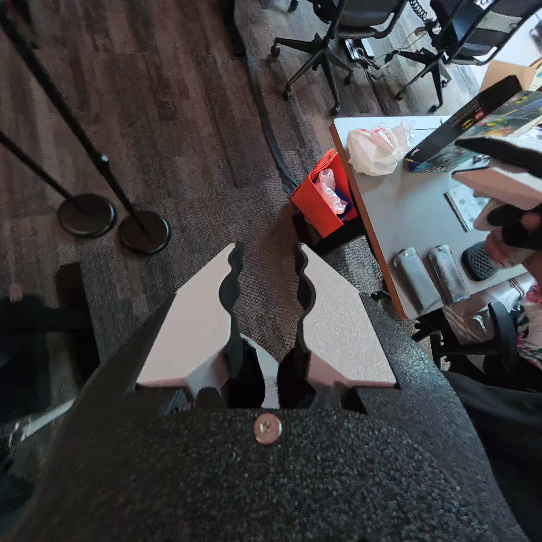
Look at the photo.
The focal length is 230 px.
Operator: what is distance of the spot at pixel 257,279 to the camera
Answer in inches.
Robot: 52.1in.
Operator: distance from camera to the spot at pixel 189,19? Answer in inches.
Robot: 63.3in.
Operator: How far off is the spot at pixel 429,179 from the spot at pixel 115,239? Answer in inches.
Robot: 58.0in.
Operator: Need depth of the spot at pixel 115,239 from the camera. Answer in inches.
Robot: 46.2in.
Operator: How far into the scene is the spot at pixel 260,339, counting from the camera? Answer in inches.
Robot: 49.3in.
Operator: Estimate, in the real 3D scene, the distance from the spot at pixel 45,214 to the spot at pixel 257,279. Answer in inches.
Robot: 43.3in.
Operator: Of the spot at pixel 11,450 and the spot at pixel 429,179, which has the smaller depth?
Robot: The spot at pixel 11,450.
